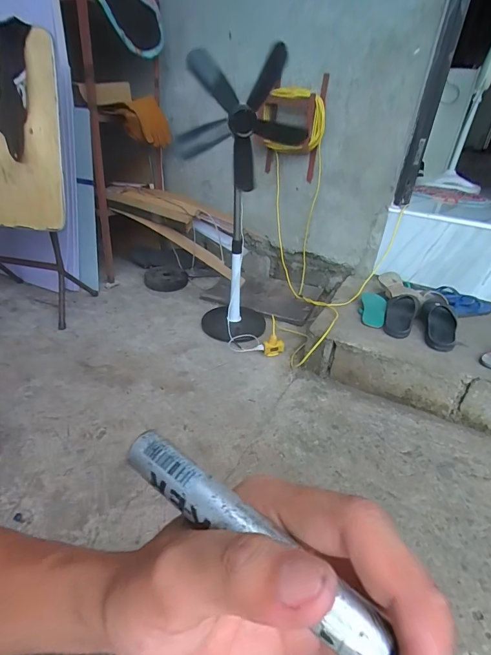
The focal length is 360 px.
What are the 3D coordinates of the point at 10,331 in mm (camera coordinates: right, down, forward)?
(-863, 15, 1341)

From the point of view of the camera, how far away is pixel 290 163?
158.5 cm

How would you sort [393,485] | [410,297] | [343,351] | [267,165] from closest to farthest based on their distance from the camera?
1. [393,485]
2. [343,351]
3. [410,297]
4. [267,165]

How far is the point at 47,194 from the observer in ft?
3.78

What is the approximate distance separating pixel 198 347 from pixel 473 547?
3.245ft

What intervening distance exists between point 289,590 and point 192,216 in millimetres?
1592

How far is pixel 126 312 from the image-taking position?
1.53 m

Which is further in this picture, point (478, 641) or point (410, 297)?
point (410, 297)

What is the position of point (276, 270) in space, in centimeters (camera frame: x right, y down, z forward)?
(15.7, -29.3, 187.1)

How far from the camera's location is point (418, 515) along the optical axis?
873 millimetres

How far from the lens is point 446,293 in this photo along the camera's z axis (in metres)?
1.51

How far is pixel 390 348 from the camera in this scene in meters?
1.17

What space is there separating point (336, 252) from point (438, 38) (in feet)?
2.62

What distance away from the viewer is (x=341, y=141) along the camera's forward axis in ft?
4.86

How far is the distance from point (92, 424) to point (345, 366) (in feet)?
2.65

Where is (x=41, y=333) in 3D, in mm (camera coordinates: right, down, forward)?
(-754, 23, 1350)

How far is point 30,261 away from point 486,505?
168.3 cm

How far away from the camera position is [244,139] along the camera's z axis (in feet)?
3.64

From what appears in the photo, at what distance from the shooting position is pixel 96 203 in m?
1.51

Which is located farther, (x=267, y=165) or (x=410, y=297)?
(x=267, y=165)

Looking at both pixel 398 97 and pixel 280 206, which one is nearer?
pixel 398 97

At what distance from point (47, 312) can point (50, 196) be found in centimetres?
52.7

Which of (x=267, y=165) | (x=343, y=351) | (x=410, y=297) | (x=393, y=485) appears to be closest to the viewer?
(x=393, y=485)
